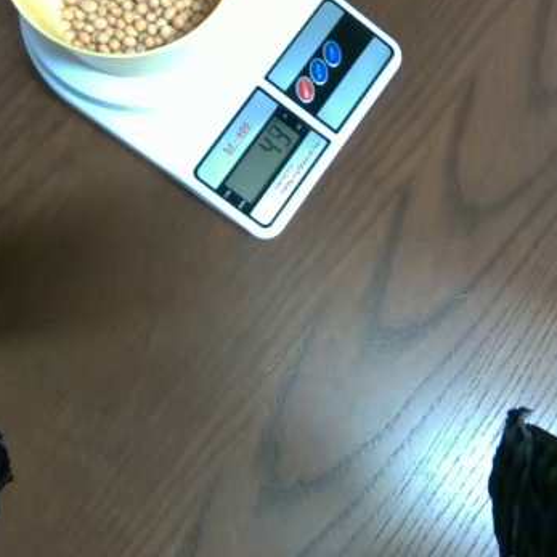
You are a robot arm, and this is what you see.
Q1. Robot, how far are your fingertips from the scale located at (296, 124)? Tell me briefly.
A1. Looks like 252mm.

